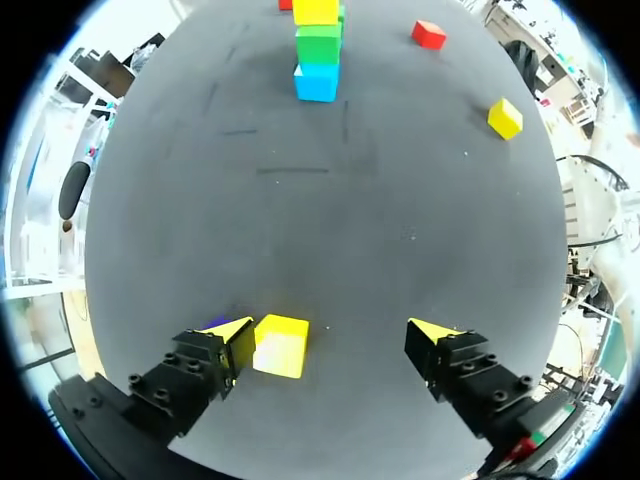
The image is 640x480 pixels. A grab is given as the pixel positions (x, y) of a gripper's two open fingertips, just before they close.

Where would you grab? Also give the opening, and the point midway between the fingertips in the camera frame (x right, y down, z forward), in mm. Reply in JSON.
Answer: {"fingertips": [[247, 333], [323, 342]], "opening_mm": 53, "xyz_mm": [-31, 64, 131]}

